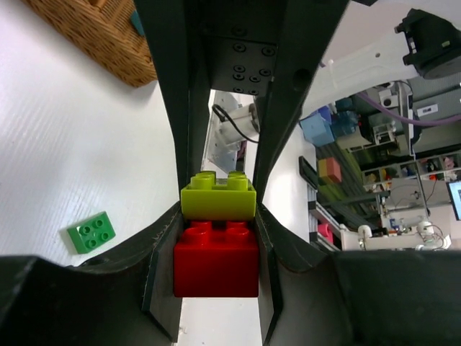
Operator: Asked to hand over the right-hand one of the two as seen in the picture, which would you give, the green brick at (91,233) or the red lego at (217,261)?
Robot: the red lego
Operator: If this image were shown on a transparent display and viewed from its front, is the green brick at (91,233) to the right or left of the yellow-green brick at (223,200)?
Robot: left
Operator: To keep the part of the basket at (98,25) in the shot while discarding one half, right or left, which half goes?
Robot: right
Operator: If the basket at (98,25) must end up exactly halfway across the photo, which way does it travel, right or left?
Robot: right
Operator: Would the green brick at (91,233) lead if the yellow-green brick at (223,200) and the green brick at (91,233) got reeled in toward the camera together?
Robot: no
